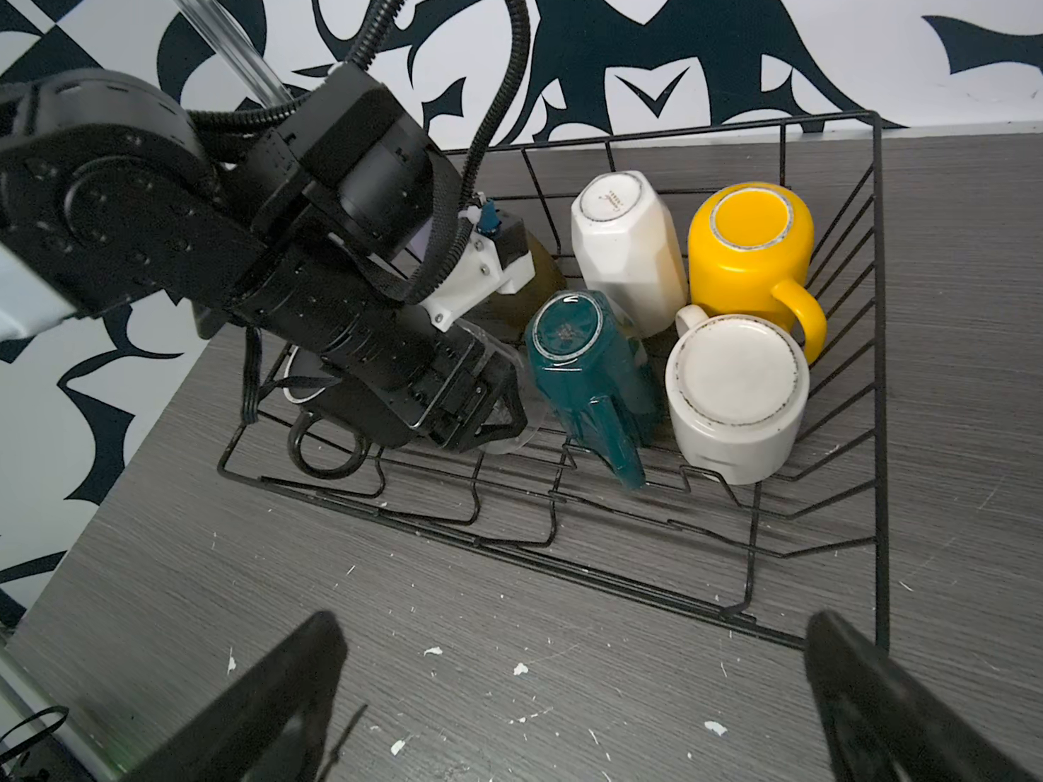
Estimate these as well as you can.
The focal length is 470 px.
Input: If a robot wrongly reported which side of the teal mug near (x=589, y=365) the yellow mug near (x=754, y=223) is on, what did it report, right or left? Answer in JSON.
Output: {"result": "left"}
Input: Seen from the camera, does reaching the yellow mug near (x=754, y=223) from its left put the hand between the teal mug near (x=589, y=365) and the yellow mug near (x=754, y=223)? Answer in JSON.
Output: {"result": "yes"}
Input: If y grows downward from the top of the photo, does the yellow mug near (x=754, y=223) have a smaller y than the white mug near (x=735, y=362)? Answer in JSON.
Output: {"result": "yes"}
